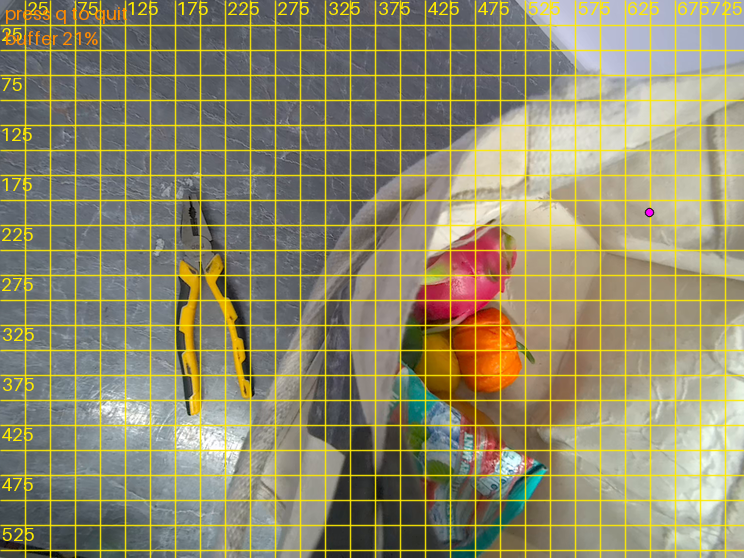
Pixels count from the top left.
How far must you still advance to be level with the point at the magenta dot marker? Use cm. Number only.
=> 10.8
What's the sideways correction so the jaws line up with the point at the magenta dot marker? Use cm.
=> right by 15.4
